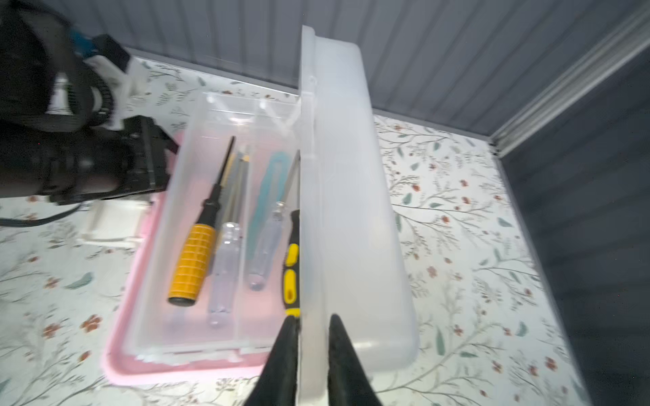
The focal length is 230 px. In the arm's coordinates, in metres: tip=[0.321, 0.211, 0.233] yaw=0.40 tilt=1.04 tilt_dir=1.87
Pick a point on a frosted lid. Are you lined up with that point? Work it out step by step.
Frosted lid: at (344, 193)
Where the gripper would land if lowered vertically: (310, 328)
Error right in the image ≈ 0.022 m
Error up in the image ≈ 0.071 m
Image right, in the arm's axes = (cos(yaw), sin(yaw)) = (cos(0.40), sin(0.40)) = (0.921, 0.389)
Image up, in the arm's axes = (-sin(yaw), cos(yaw)) = (-0.389, 0.921)
Move = error right · image right + error up · image up = 0.022 · (0.921, 0.389) + 0.071 · (-0.389, 0.921) = (-0.007, 0.074) m
Goal = tip + move = (0.321, 0.211) + (-0.007, 0.074) = (0.314, 0.285) m
Distance to move = √((-0.007)² + 0.074²) = 0.074 m
Lined up (within 0.02 m)? 0.074 ≥ 0.02, so no
